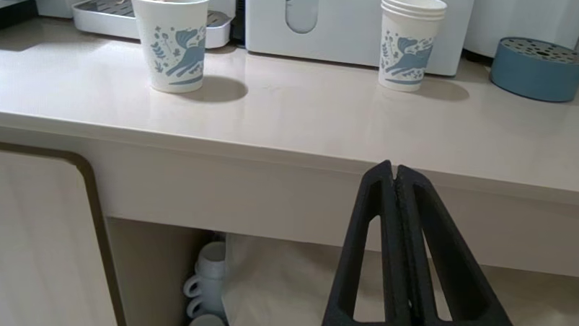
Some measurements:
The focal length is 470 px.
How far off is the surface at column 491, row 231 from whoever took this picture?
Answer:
42.8 centimeters
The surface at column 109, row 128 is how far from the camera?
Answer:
43.4 centimeters
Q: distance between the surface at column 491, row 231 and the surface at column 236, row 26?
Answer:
42.6 centimeters
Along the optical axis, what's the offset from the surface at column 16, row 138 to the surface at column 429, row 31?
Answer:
6.9 centimeters
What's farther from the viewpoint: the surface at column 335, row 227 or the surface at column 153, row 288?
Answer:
the surface at column 153, row 288
